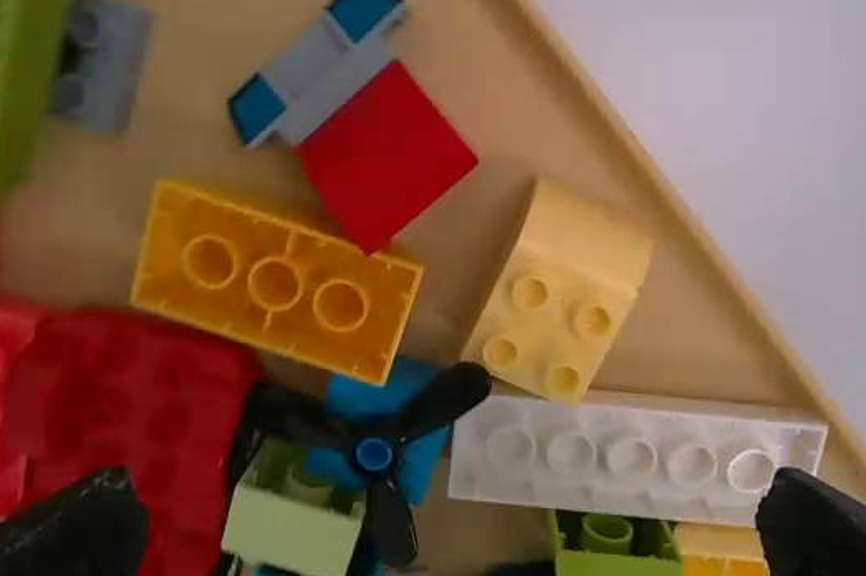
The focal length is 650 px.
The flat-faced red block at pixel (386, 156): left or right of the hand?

left

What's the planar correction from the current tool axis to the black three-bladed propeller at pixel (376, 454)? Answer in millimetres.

18 millimetres left, 41 millimetres down

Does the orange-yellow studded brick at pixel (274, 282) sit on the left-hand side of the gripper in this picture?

yes

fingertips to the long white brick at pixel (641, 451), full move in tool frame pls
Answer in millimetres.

51 millimetres right, 46 millimetres down, 62 millimetres forward

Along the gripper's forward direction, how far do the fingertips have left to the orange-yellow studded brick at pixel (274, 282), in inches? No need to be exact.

3 inches

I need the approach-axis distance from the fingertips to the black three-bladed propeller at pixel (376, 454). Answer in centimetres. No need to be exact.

6 centimetres

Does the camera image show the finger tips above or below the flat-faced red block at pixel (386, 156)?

below

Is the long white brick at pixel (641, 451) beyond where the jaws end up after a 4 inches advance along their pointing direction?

no

